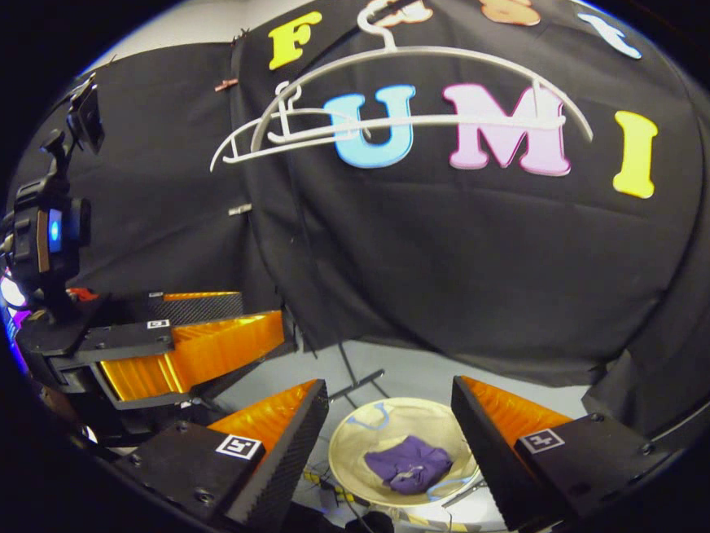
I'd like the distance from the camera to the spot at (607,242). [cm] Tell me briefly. It's about 42.4 cm away.
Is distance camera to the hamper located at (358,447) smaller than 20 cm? no
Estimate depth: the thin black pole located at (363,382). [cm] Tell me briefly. About 79.9 cm.
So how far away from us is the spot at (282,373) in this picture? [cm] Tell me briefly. It's roughly 94.0 cm from the lens.
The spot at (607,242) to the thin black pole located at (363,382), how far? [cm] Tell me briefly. Looks like 88.3 cm.
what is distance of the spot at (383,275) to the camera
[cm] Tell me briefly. Close to 81.9 cm.
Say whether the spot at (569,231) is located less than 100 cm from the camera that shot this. yes
